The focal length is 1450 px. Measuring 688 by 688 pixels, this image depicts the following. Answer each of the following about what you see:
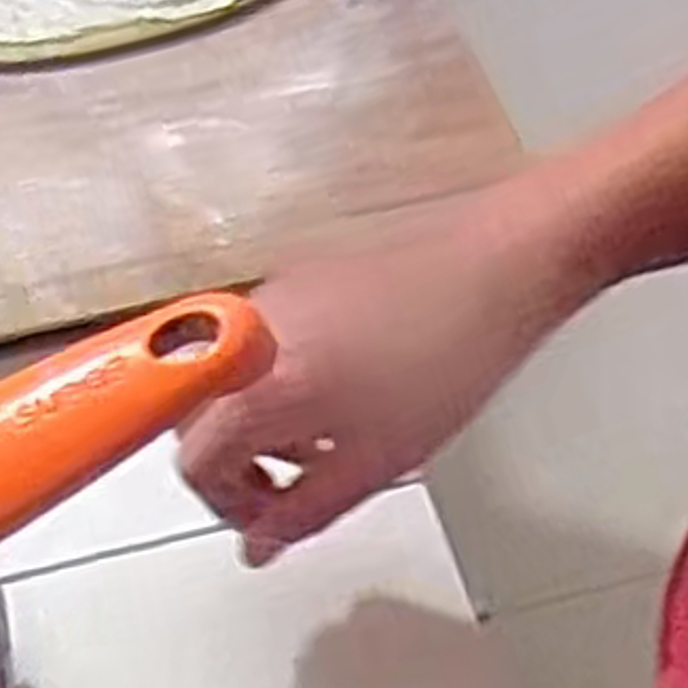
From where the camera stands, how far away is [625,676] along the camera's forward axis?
1.422m

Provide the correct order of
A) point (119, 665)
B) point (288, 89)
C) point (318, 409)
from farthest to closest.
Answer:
point (288, 89) → point (119, 665) → point (318, 409)

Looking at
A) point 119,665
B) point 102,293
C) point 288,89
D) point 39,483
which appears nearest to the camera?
point 39,483

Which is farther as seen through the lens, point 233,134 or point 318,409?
point 233,134

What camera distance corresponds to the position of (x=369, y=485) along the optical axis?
473 mm

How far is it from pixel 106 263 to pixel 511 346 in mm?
212

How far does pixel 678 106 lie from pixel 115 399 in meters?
0.227

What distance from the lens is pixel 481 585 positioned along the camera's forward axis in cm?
137.9

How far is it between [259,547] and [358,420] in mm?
62

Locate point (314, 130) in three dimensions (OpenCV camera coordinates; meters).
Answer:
(-0.013, -0.097, 0.654)

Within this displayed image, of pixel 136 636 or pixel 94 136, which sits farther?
pixel 94 136

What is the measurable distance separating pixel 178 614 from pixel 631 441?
891 millimetres

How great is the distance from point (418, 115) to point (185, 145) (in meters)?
0.108

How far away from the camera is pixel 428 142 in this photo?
0.650 meters

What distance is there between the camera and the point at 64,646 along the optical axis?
0.531 metres

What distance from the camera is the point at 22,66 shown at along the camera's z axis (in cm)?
66.9

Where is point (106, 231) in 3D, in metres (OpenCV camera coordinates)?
(-0.101, -0.048, 0.614)

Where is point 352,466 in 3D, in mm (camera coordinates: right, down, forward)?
(2, 39, 468)

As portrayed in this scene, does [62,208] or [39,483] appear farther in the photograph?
[62,208]

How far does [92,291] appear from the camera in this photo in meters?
0.606

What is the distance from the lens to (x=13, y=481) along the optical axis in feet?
1.048

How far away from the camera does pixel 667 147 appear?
459 millimetres

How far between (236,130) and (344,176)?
0.183 ft
